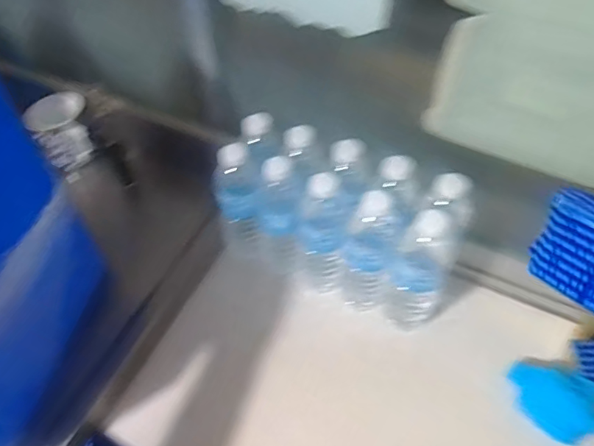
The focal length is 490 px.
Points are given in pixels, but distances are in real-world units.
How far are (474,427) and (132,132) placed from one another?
62.7 centimetres

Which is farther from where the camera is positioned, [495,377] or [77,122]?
[77,122]

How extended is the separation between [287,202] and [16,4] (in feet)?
2.79

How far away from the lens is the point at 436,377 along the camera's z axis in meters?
0.66

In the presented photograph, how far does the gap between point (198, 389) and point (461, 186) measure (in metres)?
0.42

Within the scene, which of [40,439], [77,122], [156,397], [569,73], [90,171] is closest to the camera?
[569,73]

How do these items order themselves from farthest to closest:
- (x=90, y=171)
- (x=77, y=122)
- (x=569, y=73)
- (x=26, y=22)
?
(x=26, y=22), (x=90, y=171), (x=77, y=122), (x=569, y=73)

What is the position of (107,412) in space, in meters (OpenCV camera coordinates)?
(-0.243, 0.242, 0.612)

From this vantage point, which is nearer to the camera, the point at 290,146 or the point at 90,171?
the point at 290,146

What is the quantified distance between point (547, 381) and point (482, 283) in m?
0.14

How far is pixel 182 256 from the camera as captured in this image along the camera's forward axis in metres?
0.72

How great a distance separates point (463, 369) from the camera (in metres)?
0.67

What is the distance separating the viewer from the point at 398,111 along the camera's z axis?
634mm

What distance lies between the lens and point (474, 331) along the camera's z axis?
27.32 inches

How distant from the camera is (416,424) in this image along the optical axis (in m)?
0.63

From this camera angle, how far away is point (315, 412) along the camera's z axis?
636 mm

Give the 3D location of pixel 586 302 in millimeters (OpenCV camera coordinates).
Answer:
(258, 72, 477)

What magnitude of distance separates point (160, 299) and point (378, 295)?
0.31 meters

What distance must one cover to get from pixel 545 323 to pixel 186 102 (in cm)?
59.3

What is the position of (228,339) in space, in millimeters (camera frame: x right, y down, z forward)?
(-98, 164, 691)

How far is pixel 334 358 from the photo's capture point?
66.8cm

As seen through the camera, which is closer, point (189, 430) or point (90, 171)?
point (189, 430)

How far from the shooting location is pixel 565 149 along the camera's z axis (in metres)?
0.53
